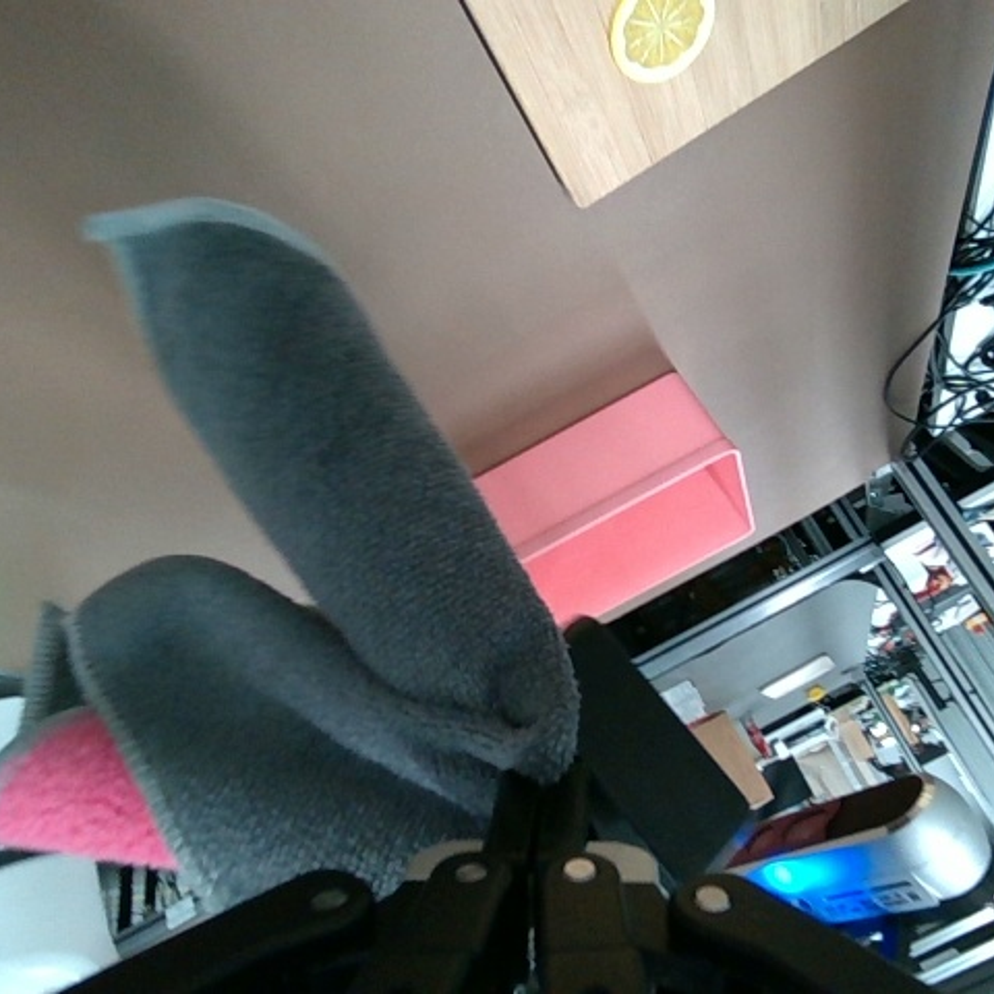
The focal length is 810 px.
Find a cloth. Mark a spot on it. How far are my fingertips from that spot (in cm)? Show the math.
Where the fingertips would meet: pixel (544, 809), depth ~ 16.4 cm
Cloth: pixel (317, 578), depth ~ 18.2 cm
Ahead = object depth - fingertip depth = 18.2 - 16.4 = 1.8 cm
Right of the fingertips ~ -5.3 cm
Down from the fingertips ~ -4.6 cm
Straight-line distance = sqrt(ahead**2 + right**2 + down**2) = sqrt(1.8**2 + (-5.3)**2 + (-4.6)**2) = 7.2 cm
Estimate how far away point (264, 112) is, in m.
0.380
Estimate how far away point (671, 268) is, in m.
0.619
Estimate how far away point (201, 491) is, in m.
0.604
